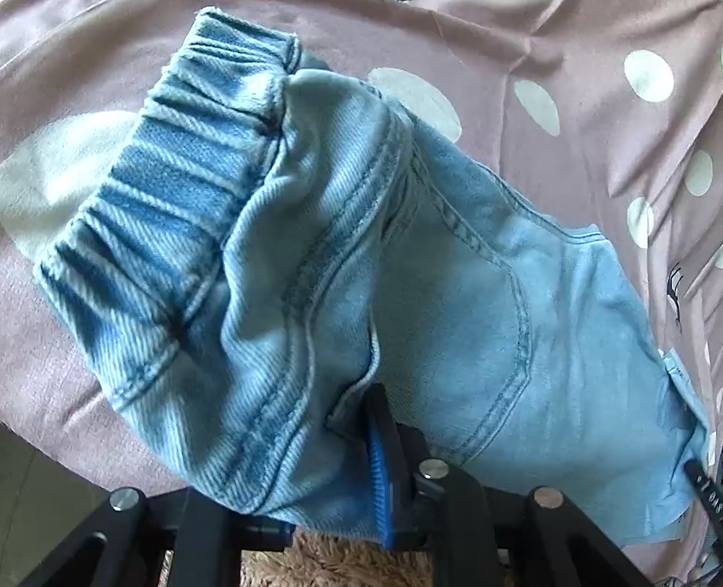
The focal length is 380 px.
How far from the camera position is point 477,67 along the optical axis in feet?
0.926

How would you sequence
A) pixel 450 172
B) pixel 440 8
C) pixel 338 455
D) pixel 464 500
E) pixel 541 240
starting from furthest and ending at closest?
pixel 440 8 → pixel 541 240 → pixel 450 172 → pixel 338 455 → pixel 464 500

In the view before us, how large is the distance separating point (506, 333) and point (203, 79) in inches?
5.82

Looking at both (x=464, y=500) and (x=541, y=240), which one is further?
(x=541, y=240)

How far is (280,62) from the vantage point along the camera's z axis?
94 mm

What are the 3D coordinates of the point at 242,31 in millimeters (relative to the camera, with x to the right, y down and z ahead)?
(-35, -80, 91)

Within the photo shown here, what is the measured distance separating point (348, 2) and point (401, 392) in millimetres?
261

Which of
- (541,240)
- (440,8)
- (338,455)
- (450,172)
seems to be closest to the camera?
(338,455)

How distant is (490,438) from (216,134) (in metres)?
0.143

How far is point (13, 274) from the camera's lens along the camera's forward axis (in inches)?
3.43

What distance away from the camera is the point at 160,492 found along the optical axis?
4.13 inches

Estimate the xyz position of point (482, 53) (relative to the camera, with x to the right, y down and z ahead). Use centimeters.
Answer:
(11.6, -22.2, 28.8)

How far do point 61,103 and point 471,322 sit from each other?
19.3 cm

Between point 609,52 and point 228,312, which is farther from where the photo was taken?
point 609,52

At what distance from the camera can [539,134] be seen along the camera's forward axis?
300 mm

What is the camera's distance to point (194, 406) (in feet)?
0.231

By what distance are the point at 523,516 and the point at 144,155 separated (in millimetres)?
118

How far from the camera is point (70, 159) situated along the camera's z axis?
103 mm

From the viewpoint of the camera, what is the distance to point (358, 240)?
0.337 ft

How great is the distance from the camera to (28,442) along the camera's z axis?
0.299 ft

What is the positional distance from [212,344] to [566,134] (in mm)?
405

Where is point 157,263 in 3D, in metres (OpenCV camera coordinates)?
(-0.043, -0.007, 0.073)
